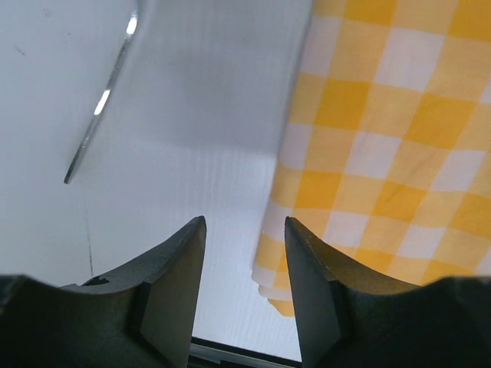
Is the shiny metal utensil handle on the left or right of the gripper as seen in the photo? left
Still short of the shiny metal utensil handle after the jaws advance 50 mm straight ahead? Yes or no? yes
